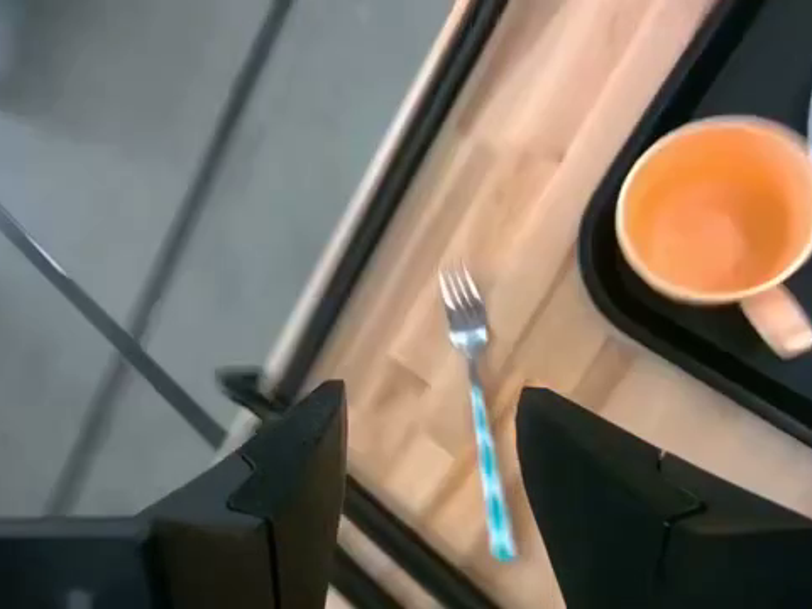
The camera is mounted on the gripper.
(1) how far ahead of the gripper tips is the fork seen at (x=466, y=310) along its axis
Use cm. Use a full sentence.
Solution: The approach depth from the fingertips to the fork seen at (x=466, y=310) is about 28.4cm.
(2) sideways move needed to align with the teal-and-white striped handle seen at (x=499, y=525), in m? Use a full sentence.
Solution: Relative to the jaws, the side-to-side position of the teal-and-white striped handle seen at (x=499, y=525) is 0.071m right.
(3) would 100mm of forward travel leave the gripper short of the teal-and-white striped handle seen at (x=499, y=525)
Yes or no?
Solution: yes
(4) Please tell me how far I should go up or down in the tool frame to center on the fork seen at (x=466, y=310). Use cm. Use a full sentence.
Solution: The gripper's vertical error to the fork seen at (x=466, y=310), expressed in its own frame, is 8.3cm down.
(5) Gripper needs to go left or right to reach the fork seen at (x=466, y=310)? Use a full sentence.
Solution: With the gripper as reference, the fork seen at (x=466, y=310) sits to the right.
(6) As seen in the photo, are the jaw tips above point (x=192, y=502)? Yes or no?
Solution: Yes.
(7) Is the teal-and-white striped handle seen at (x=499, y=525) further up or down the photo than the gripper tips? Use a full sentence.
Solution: The teal-and-white striped handle seen at (x=499, y=525) is further down in the photo.
